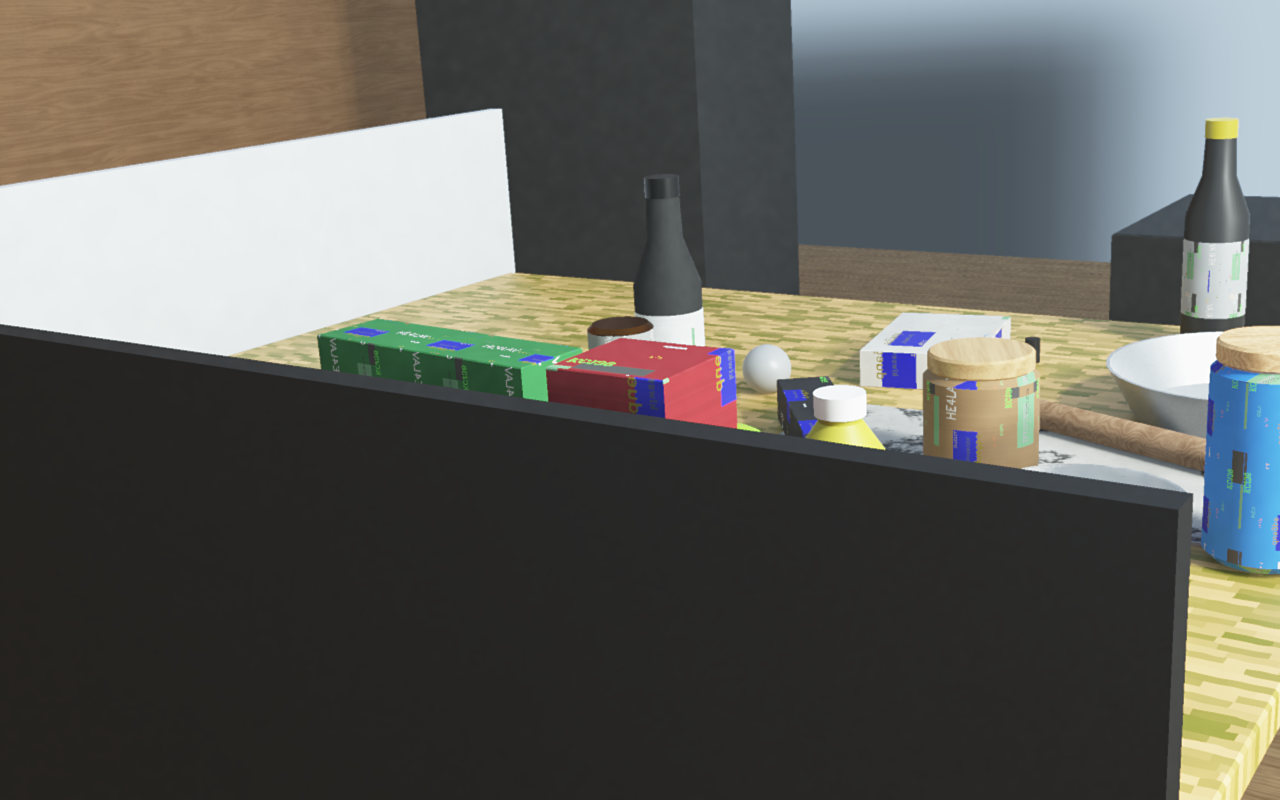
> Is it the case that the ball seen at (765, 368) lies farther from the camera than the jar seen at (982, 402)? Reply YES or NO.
YES.
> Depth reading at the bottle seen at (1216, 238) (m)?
1.42 metres.
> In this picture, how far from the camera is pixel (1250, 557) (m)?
0.94 metres.
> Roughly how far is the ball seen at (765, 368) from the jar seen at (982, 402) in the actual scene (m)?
0.34 metres.
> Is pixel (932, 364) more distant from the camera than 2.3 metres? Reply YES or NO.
NO.
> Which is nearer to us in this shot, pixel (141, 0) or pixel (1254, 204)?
Pixel (1254, 204).
